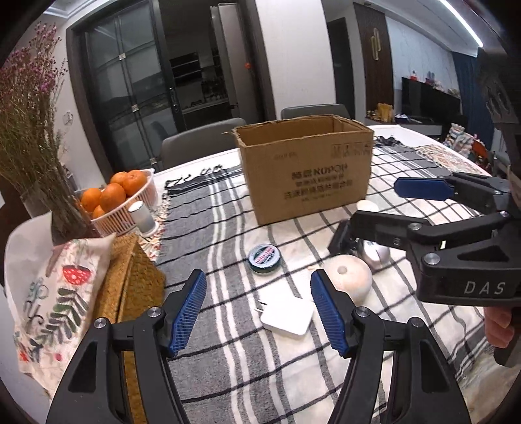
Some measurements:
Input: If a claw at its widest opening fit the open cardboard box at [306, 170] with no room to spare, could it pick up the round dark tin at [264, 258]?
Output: yes
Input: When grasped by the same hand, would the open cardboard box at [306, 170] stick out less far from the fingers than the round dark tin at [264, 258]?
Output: no
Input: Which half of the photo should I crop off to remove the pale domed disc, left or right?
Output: right
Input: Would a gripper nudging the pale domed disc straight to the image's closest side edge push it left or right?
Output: right
